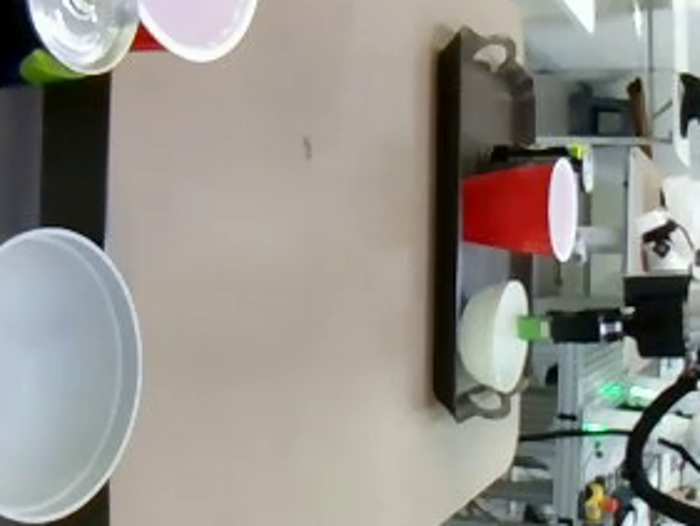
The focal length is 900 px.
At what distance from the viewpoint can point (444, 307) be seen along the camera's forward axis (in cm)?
86.9

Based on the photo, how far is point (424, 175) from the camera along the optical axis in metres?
0.835

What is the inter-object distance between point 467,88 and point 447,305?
0.767 feet

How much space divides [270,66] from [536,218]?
13.47 inches

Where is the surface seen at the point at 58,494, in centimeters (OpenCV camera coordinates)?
(-12.0, 9.3, 34.8)

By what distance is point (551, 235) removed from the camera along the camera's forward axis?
2.741ft

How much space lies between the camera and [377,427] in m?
0.754

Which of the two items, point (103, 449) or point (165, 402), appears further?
point (165, 402)

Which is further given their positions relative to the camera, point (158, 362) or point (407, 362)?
point (407, 362)

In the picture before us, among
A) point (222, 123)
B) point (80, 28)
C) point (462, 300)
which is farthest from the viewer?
point (462, 300)

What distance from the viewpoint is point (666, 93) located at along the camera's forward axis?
12.229ft

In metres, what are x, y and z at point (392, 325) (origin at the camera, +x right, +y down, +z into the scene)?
(0.036, 0.054, 0.778)

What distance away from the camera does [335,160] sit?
67.3cm

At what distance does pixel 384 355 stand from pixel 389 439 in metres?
0.077

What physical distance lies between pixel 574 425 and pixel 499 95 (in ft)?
5.462

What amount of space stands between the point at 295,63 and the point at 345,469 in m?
0.312

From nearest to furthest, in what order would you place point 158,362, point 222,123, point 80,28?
1. point 80,28
2. point 158,362
3. point 222,123

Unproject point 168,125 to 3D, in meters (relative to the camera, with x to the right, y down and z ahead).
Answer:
(-0.099, -0.076, 0.485)

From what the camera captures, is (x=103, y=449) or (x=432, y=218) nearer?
(x=103, y=449)

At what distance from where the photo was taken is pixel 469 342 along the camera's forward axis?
2.857 feet

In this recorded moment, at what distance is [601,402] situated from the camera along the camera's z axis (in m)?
2.743

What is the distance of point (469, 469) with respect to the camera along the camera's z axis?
0.989 metres

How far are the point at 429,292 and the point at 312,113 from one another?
272 mm
